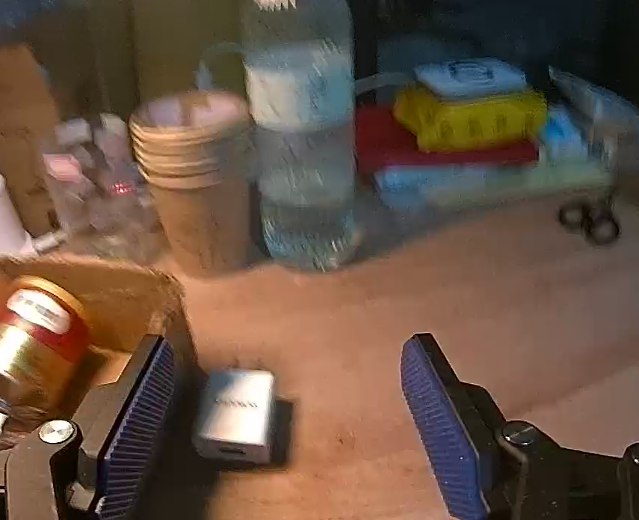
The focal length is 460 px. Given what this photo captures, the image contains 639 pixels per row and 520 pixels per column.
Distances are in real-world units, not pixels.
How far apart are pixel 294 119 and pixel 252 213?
0.345ft

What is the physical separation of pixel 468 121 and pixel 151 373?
1.129 feet

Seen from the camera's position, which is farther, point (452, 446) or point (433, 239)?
point (433, 239)

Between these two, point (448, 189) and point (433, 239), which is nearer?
point (433, 239)

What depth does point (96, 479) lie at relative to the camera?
6.6cm

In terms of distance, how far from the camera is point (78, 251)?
0.950 ft

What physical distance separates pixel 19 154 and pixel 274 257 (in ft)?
0.702

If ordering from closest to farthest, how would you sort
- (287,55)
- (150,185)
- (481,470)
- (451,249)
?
(481,470), (287,55), (150,185), (451,249)

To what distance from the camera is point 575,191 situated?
0.385 meters

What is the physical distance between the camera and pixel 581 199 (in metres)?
0.375

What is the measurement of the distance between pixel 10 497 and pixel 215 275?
0.256 m

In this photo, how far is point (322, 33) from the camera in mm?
222

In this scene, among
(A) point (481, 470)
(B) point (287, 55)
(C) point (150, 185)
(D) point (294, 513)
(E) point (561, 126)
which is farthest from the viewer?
(E) point (561, 126)

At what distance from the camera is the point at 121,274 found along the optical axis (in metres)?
0.213

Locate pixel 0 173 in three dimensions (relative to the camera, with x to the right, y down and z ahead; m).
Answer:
(-0.252, -0.064, 0.297)

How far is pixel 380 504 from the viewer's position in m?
0.187

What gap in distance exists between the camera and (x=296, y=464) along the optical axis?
8.06 inches

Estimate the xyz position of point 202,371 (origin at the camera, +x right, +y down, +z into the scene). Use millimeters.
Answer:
(-65, 64, 249)

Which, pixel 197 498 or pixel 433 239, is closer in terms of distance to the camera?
pixel 197 498

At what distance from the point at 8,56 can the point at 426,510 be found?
35.4 cm

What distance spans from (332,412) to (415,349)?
5.11 inches

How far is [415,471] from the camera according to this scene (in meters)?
0.200

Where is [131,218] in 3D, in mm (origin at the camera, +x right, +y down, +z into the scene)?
(-126, -26, 291)
